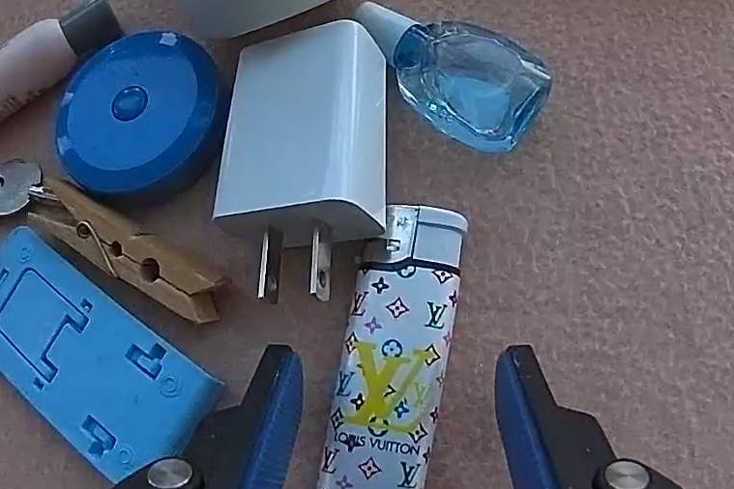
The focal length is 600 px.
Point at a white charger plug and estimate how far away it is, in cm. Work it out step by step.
Location: (305, 153)
Edge pixels: (222, 159), (385, 161)
Apparent size = √((385 - 222)² + (161 - 159)²) = 163 px
Physical size ≈ 3.6 cm
Distance from the camera = focal length · physical size / apparent size = 600 · 3.6 / 163 = 13.3 cm
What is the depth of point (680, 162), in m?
0.150
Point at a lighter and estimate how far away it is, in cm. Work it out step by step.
Location: (391, 375)
Edge pixels: (337, 373), (441, 392)
Apparent size = √((441 - 337)² + (392 - 373)²) = 106 px
Physical size ≈ 2.3 cm
Distance from the camera = focal length · physical size / apparent size = 600 · 2.3 / 106 = 13.0 cm
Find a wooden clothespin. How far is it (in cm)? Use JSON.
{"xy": [101, 236], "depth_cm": 13.3}
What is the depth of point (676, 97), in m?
0.157
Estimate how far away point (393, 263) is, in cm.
13.3
